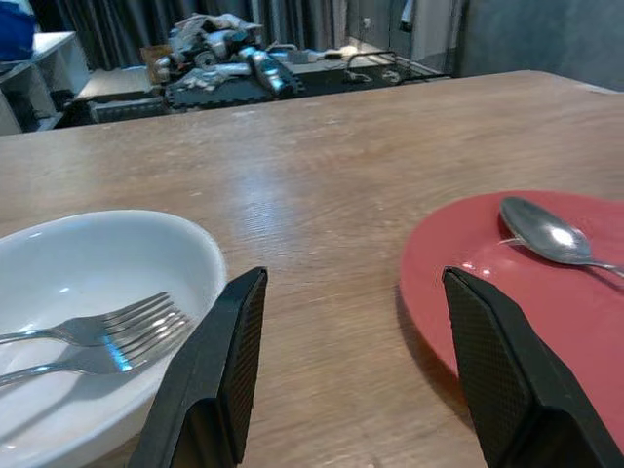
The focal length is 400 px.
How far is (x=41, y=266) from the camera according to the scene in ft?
0.660

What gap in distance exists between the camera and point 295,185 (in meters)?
0.337

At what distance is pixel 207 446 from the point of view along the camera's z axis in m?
0.068

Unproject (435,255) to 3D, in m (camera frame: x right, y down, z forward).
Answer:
(0.071, 0.016, 0.227)

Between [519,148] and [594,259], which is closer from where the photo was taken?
[594,259]

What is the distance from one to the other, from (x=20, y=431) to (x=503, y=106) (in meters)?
0.539

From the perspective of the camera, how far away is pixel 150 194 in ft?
1.101

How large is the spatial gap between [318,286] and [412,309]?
0.192ft

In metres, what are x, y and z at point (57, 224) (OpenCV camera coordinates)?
(-0.135, -0.002, 0.209)

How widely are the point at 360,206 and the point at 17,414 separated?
0.761 ft

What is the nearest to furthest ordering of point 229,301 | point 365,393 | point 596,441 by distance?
point 596,441
point 229,301
point 365,393

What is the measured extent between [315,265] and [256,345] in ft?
0.514

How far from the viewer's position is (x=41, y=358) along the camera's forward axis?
0.588 feet

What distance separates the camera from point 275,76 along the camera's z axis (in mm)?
1439

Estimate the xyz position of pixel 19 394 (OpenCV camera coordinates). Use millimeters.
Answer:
(-122, 70, 165)

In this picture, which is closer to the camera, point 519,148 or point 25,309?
point 25,309

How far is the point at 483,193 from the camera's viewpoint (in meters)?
0.307

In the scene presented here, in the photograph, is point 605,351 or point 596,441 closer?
point 596,441

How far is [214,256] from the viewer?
17.9 centimetres

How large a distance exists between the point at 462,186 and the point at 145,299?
250 mm

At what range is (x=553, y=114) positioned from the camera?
458 mm

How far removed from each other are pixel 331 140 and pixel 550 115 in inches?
10.30

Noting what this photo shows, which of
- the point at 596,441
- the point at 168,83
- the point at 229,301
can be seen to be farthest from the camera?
the point at 168,83
